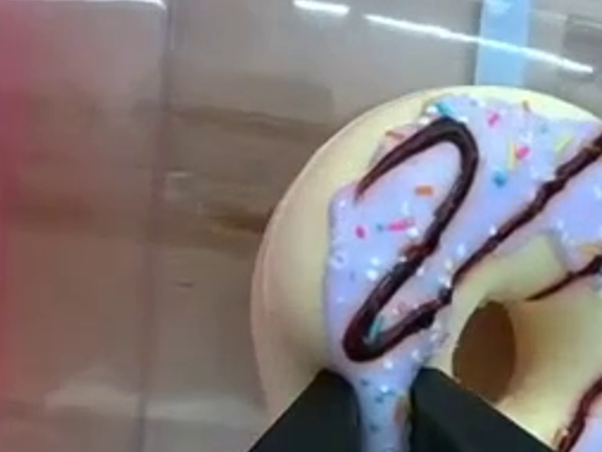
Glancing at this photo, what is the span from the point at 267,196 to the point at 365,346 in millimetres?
55

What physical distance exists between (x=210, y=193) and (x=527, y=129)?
2.43 inches

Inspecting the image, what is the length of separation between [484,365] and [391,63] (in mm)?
59

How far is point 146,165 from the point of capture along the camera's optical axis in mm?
146

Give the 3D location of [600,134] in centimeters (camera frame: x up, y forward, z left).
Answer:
(1.3, 11.4, -4.4)

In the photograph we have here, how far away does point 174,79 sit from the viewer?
0.14 m

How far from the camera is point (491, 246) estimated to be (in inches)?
4.17

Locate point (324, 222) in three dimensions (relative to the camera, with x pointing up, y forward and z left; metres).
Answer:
(0.000, 0.104, -0.003)

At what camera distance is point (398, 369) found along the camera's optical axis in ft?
0.32

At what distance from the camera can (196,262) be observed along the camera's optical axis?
148mm

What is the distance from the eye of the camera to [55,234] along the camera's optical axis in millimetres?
146

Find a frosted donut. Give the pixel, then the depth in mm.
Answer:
(519, 322), 122 mm

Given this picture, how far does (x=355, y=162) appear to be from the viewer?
10.7 cm

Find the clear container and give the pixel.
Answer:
[160,215]

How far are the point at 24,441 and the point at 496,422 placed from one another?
0.10 m

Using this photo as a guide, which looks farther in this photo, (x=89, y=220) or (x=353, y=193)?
(x=89, y=220)

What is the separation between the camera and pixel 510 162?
0.11m

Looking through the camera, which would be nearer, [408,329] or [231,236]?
[408,329]
